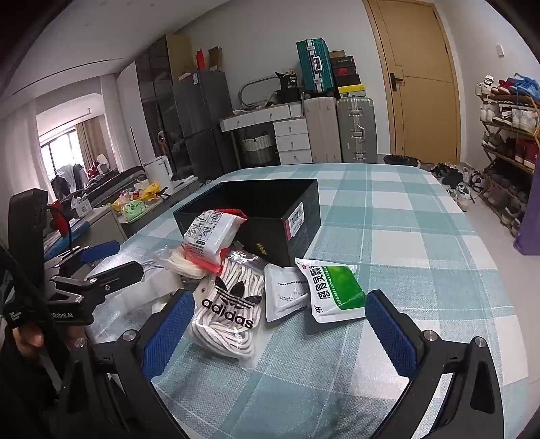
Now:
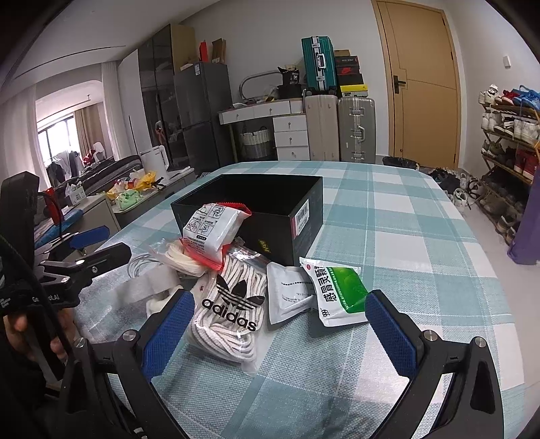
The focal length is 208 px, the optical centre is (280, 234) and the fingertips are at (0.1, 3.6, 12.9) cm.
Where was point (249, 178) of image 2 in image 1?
[247, 184]
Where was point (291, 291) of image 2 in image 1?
[287, 290]
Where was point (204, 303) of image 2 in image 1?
[204, 303]
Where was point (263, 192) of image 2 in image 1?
[261, 197]
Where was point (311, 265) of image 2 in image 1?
[306, 265]
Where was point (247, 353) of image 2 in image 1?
[244, 350]
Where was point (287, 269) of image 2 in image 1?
[284, 270]
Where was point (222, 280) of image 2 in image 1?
[221, 281]
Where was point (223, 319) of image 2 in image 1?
[222, 318]
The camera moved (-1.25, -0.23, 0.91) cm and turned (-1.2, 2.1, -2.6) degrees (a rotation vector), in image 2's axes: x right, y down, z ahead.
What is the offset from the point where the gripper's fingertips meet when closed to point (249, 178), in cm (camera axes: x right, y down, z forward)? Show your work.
Match in image 1: (247, 184)
Lens distortion: small
With the camera's turn undone = (247, 184) rotated by (1.2, -2.1, 2.6) degrees = (241, 177)
Parallax in x = 241 − 249 = -8 px, too small to triangulate
Depth by eye ≈ 31.4 cm
Right of the camera ≈ -4.8 cm
Down from the camera ≈ -8.7 cm
Offset = (right, down, depth) − fingertips = (-4.8, -8.7, 31.4) − (0.1, 3.6, 12.9) = (-4.9, -12.3, 18.5) cm
Between the fingers? no
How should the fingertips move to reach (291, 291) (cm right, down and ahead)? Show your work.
Match in image 1: (287, 290)
Lens distortion: small
With the camera's turn undone = (287, 290) rotated by (1.2, -2.1, 2.6) degrees = (277, 285)
Parallax in x = 277 − 291 = -14 px
Pixels from centre = 277 − 280 = -3 px
Depth = (focal length × move right − pixels from centre × move ahead) ÷ parallax = (208 × (-1.25) − (-3) × 0.91) ÷ (-14) = (-260 − (-2.73)) ÷ (-14) = -257.27 ÷ (-14) = 18.4 cm
Right of the camera ≈ 1.0 cm
Down from the camera ≈ 5.2 cm
Offset = (right, down, depth) − fingertips = (1.0, 5.2, 18.4) − (0.1, 3.6, 12.9) = (0.9, 1.6, 5.5) cm
Between the fingers? no
